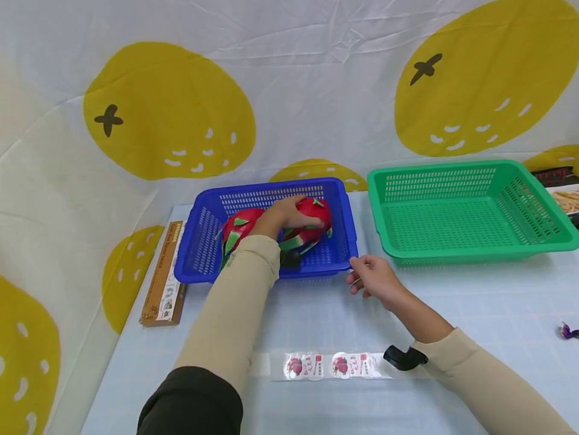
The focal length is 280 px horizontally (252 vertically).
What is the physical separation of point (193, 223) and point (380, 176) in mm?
441

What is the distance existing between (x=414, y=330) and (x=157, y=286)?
510 millimetres

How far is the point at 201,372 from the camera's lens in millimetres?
273

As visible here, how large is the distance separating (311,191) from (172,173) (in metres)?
0.35

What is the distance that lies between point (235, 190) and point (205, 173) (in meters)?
0.11

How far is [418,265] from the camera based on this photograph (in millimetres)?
586

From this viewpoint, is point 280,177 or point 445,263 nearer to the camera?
point 445,263

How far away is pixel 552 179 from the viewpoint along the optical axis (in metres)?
0.61

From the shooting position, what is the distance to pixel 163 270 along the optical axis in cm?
63.8

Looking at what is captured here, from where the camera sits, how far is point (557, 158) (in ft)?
2.05

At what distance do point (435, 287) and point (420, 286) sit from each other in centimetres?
2.9

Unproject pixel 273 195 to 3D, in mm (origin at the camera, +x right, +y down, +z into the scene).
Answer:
(-37, -60, 678)

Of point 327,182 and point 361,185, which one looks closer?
point 327,182

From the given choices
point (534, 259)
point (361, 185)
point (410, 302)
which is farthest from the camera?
point (361, 185)

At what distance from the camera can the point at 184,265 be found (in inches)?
21.77

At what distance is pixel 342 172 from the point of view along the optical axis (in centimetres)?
70.7

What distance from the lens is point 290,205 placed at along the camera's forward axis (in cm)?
52.9

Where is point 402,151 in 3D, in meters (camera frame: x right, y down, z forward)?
(0.269, -0.176, 0.647)

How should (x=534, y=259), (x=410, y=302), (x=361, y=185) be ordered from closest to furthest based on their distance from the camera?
(x=410, y=302) < (x=534, y=259) < (x=361, y=185)

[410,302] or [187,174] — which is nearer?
[410,302]

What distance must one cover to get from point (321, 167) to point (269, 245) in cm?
35.7

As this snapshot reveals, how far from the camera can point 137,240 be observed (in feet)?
2.21

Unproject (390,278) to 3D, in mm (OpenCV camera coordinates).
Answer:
(161, 108, 435)
